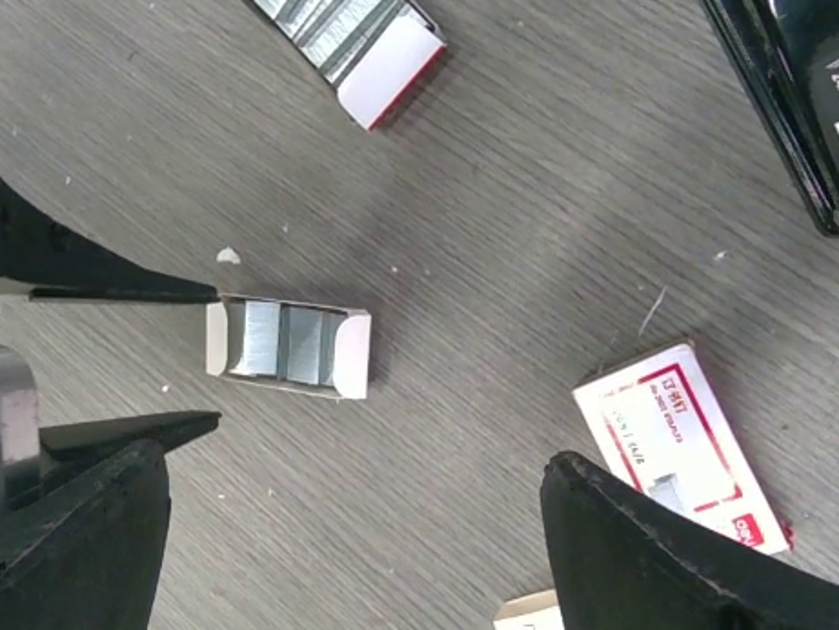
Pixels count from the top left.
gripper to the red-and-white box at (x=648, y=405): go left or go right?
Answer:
Right
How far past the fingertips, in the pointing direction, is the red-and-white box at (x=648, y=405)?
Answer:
~0.057 meters
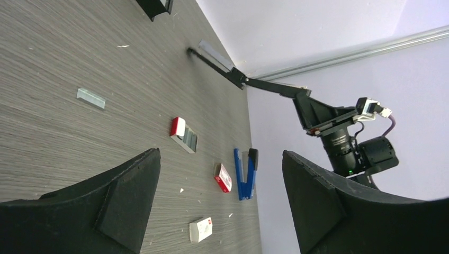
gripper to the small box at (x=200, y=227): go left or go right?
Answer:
Left
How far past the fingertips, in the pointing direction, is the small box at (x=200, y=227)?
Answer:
~0.039 meters
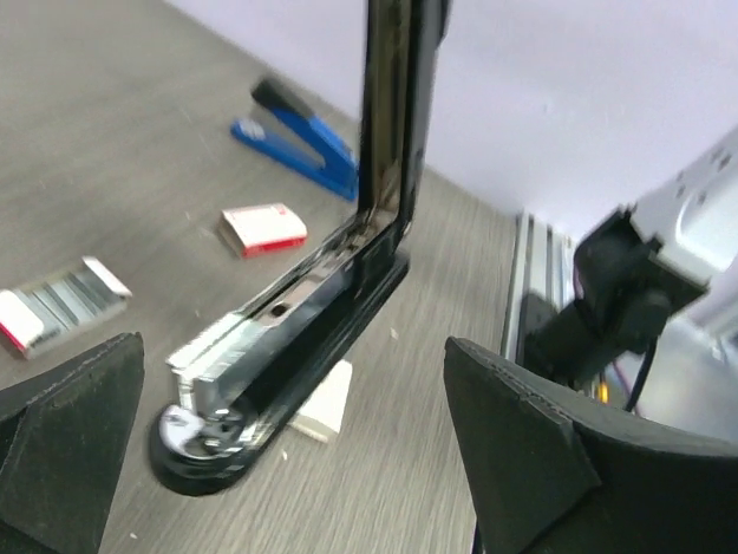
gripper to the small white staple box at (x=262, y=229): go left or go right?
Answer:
Left
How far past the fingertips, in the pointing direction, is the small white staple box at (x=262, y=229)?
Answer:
~0.222 meters
